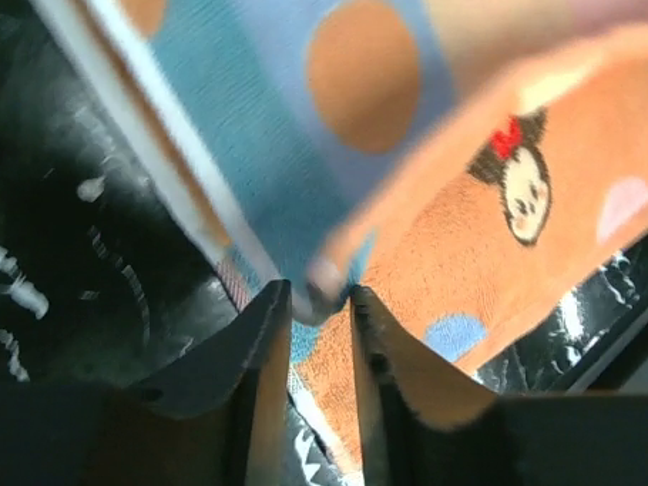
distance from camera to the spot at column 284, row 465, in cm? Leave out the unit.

6.5

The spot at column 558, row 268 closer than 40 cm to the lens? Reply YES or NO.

YES

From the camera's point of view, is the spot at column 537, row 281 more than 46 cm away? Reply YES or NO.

NO

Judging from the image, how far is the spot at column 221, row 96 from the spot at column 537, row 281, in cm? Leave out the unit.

15.5

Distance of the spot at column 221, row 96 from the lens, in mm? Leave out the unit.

150

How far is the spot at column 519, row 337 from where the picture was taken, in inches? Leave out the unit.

9.8

